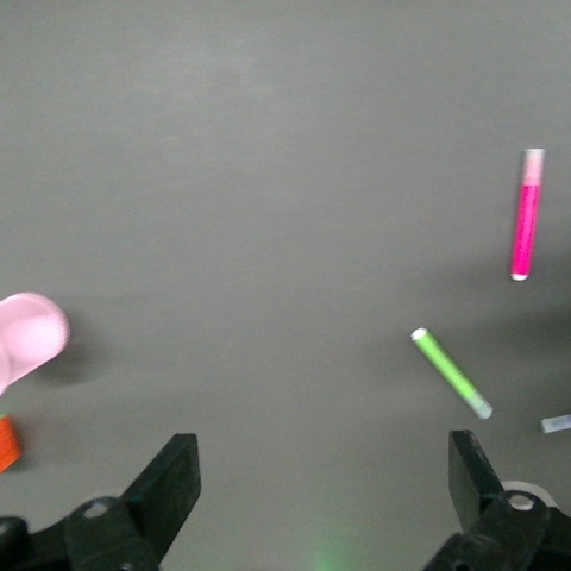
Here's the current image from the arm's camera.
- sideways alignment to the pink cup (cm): left 32.6
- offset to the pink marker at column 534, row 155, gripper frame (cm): right 18.7, then up 16.9, then forward 30.3
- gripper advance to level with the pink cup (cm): 29.4
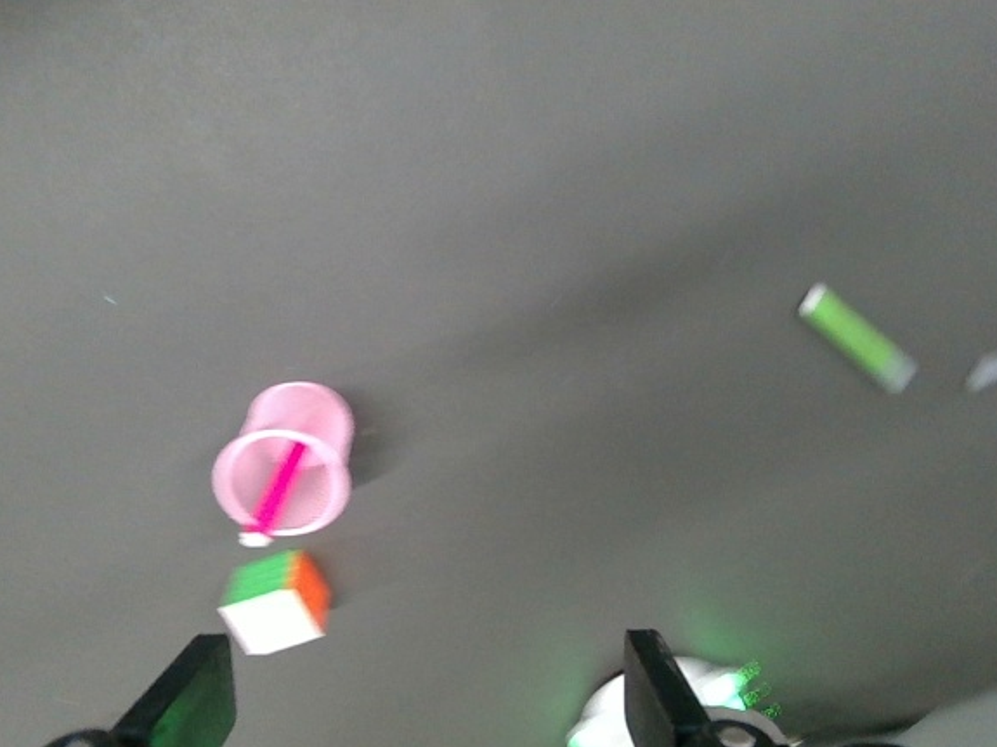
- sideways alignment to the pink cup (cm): left 13.2
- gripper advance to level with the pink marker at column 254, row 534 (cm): 33.1
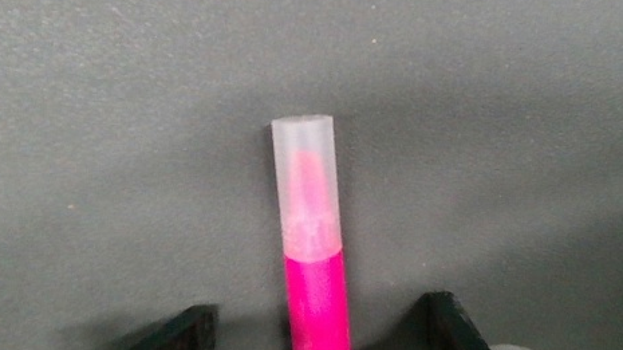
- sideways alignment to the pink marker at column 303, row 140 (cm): left 0.2
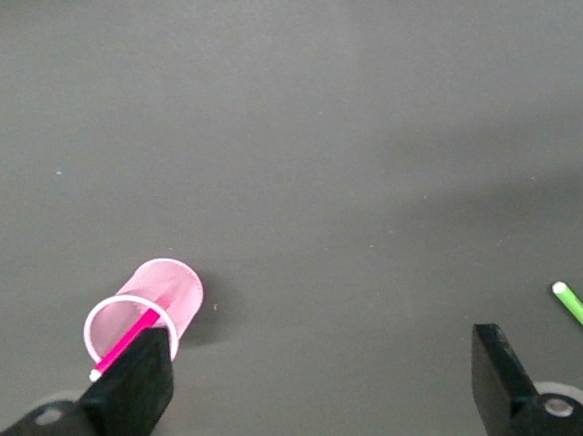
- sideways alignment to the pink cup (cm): left 19.3
